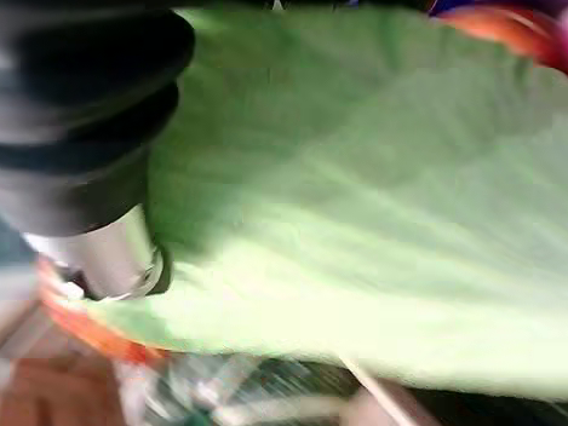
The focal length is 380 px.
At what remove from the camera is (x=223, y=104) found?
0.115 meters

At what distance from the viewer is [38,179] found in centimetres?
6.1

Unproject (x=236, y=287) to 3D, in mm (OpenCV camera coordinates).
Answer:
(-14, 22, 113)

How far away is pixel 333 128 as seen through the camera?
117 mm

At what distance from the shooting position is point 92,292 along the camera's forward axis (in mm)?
95

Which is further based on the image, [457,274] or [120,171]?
[457,274]

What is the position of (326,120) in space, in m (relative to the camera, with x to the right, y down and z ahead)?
(0.013, -0.028, 0.117)

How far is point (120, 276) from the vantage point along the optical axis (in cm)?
9.5

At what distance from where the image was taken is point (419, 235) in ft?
0.364

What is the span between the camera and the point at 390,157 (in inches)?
4.55

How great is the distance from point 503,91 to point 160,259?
117mm

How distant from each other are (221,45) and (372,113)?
0.165 feet

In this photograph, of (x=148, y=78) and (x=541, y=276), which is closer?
(x=148, y=78)

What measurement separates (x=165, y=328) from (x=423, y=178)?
9.0cm

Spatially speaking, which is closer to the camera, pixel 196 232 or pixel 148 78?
pixel 148 78

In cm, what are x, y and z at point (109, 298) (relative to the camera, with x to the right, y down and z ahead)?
(-4.6, 2.2, 10.1)

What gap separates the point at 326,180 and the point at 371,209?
0.051 feet

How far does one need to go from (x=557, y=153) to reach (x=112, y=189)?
12.5 centimetres

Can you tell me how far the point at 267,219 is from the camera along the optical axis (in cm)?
10.9

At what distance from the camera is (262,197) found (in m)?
0.110

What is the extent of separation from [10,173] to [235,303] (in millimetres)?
71
